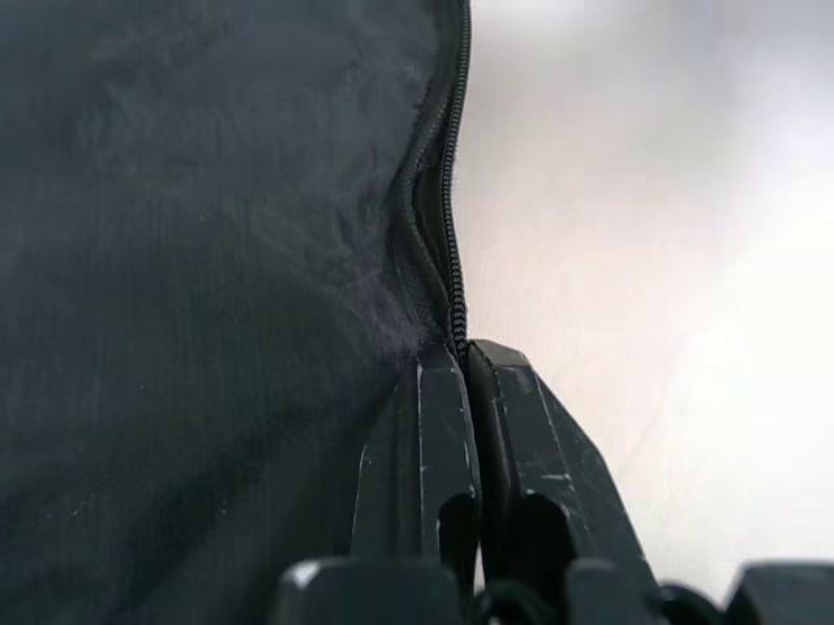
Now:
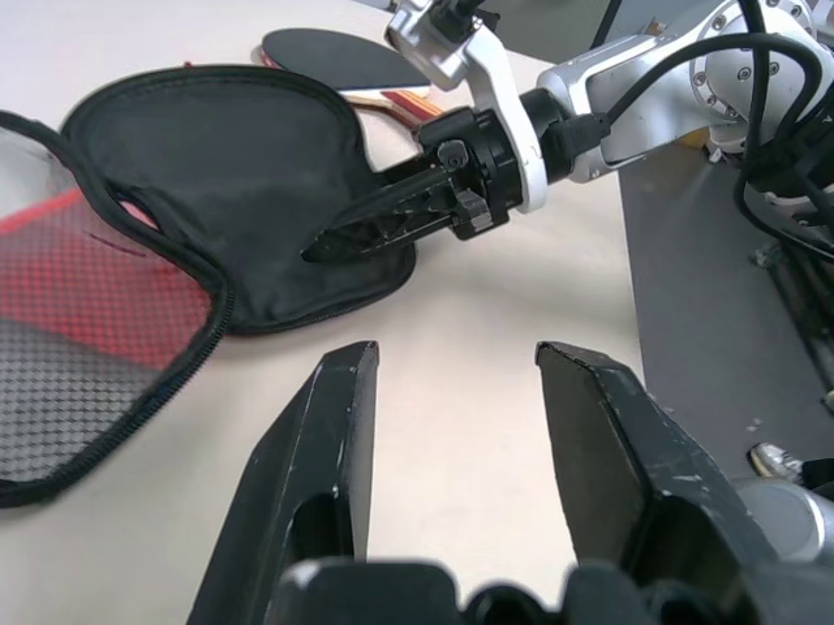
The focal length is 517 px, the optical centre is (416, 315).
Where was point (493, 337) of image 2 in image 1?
[710, 74]
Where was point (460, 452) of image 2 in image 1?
[700, 218]
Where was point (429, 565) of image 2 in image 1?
on the gripper
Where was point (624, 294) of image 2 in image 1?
out of view
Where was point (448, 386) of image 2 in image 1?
[662, 137]
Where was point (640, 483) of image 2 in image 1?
on the gripper
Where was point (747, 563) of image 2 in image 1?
on the gripper
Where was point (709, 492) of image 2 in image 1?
on the gripper
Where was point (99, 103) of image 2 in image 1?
out of view
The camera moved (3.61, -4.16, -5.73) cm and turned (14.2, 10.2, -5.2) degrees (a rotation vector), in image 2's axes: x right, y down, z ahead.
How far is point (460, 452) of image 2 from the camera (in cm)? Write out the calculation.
Same point in image 1: (700, 218)
Lens distortion: small
Without the rotation = (700, 218) rotated by (-14.2, -10.2, 5.2) degrees = (589, 370)
Disparity in x = 589 − 460 = 129 px
Pixels from centre = 589 − 416 = 173 px
Depth = (focal length × move right − pixels from centre × move ahead) ÷ disparity = (517 × 3.61 − 173 × (-5.73)) ÷ 129 = (1866.37 − (-991.29)) ÷ 129 = 2857.66 ÷ 129 = 22.2 cm
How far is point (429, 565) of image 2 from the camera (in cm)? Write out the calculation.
Same point in image 1: it moves with the camera, so can't triangulate
Depth by eye ≈ 6.0 cm
